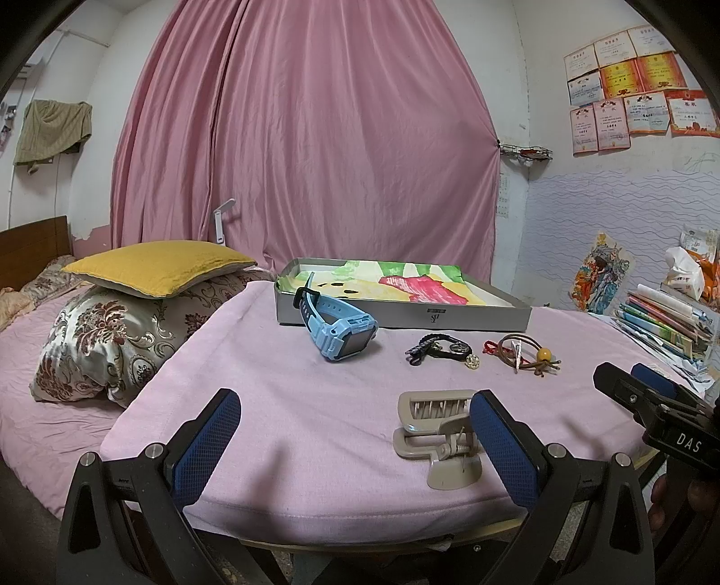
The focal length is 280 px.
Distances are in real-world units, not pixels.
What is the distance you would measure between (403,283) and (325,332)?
0.322 meters

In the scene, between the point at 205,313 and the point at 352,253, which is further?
the point at 352,253

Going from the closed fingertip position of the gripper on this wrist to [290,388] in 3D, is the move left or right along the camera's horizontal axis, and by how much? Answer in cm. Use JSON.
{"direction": "left", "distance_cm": 4.8}

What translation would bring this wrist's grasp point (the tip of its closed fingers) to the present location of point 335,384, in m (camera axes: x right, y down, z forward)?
(-0.015, 0.020, 0.079)

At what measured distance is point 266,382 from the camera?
19.9 centimetres

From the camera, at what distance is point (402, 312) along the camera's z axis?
30.8cm

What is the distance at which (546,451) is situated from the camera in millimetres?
62

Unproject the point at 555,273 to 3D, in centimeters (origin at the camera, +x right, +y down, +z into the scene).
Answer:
(103.5, -20.7, 114.6)

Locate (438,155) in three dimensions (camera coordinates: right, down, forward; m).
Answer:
(0.435, -0.828, 1.241)

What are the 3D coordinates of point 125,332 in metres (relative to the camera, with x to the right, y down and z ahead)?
(-0.452, 0.037, 0.406)

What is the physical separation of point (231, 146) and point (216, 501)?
1.649 metres

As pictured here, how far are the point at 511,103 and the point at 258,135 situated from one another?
1537 millimetres

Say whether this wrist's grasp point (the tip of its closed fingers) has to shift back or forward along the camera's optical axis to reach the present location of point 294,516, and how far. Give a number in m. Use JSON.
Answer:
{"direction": "back", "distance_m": 0.028}

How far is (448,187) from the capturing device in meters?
1.308

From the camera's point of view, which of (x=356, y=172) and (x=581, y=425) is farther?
(x=356, y=172)

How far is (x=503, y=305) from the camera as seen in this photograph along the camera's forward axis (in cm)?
41.2

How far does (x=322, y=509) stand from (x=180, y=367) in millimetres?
164

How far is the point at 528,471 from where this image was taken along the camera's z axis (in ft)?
0.197

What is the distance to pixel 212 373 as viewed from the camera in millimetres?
196

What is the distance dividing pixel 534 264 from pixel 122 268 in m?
1.795

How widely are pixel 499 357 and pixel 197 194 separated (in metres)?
1.632

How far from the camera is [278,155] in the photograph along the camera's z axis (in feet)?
4.083

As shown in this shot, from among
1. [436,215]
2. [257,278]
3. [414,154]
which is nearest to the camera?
[257,278]

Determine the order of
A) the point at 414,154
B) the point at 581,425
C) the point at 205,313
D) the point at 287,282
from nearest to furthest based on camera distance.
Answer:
the point at 581,425 < the point at 287,282 < the point at 205,313 < the point at 414,154

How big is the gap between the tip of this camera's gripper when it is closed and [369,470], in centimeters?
5.1

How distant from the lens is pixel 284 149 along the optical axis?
1.238 metres

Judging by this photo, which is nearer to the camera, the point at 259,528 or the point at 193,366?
the point at 259,528
